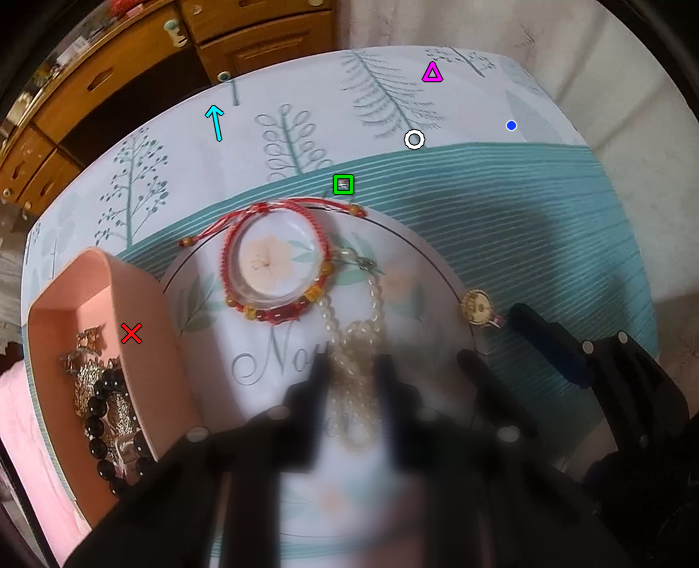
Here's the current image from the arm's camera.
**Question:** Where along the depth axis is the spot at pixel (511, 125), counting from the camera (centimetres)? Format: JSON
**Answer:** {"answer_cm": 15.8}

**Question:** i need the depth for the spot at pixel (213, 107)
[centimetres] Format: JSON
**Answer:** {"answer_cm": 15.7}

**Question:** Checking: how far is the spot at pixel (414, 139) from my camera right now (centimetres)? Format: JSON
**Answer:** {"answer_cm": 15.1}

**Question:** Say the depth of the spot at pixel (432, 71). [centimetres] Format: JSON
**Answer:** {"answer_cm": 16.6}

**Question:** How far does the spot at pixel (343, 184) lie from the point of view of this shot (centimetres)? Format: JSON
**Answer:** {"answer_cm": 14.5}

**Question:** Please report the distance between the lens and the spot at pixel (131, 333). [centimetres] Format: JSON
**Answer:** {"answer_cm": 9.4}

